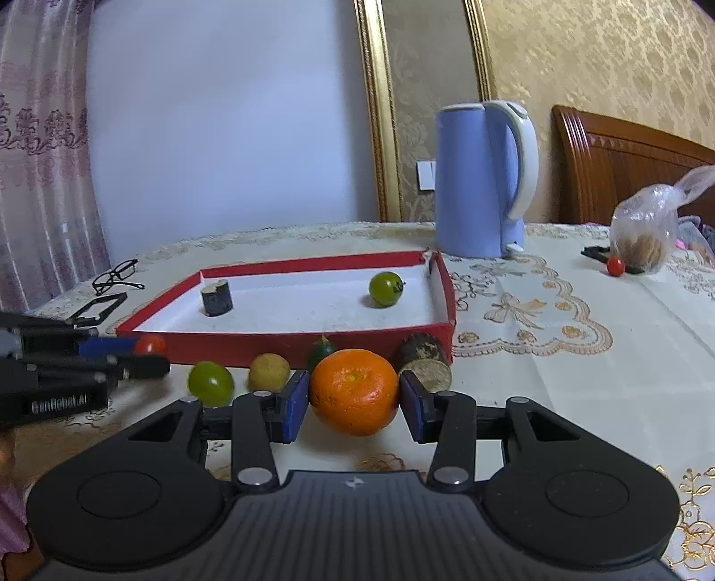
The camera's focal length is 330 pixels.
Going by depth from the camera, is pixel (320, 48) the nearer one relative to pixel (426, 318)? Reply YES or NO.
Answer: NO
Going by depth from the camera, is pixel (506, 424) the nearer one relative to pixel (378, 113)? Reply YES or NO.
Answer: YES
Going by depth from the camera, is pixel (272, 110) the nearer one relative to pixel (343, 242)? Reply YES or NO.
Answer: NO
Length of the straight line joining pixel (320, 48) and pixel (291, 266)? Tell me briefly.
Answer: About 37 in, straight-line.
Has pixel (291, 266) got more than 8.6 in of space between it and the camera? Reply YES or NO.
Answer: YES
Based on this photo, what's the distance between pixel (343, 242) and pixel (272, 110)? Tell me briefly.
Answer: About 28 in.
